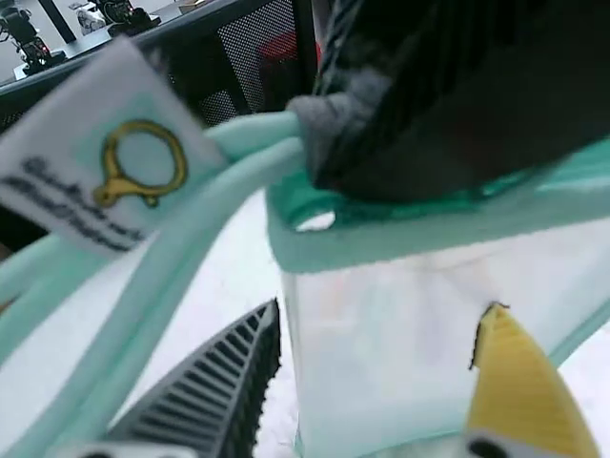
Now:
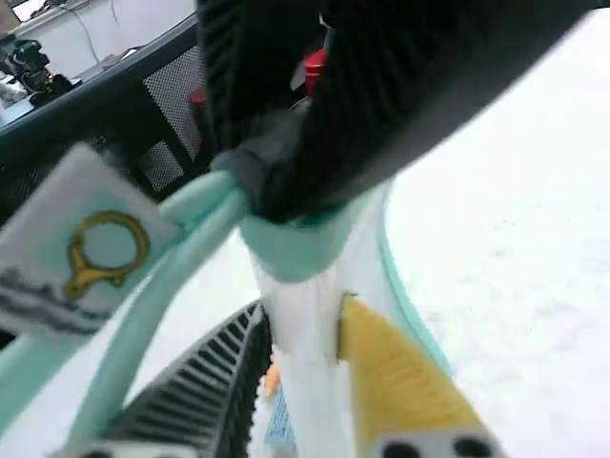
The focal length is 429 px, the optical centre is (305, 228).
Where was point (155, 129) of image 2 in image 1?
[220, 78]
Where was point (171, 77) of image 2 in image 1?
[245, 30]
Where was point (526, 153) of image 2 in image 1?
out of view
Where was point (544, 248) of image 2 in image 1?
out of view
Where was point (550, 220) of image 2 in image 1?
out of view
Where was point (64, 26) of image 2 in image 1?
out of view
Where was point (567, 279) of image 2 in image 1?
out of view
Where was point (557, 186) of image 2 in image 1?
out of view
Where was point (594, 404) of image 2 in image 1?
out of view
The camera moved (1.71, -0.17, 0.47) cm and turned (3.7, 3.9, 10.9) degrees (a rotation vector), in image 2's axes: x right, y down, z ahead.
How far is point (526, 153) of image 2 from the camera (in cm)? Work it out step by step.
Match in image 1: out of view, so can't triangulate
Depth by eye ≈ 38.6 cm
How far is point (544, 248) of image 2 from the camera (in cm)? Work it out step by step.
Match in image 1: out of view, so can't triangulate
Depth by eye ≈ 30.8 cm
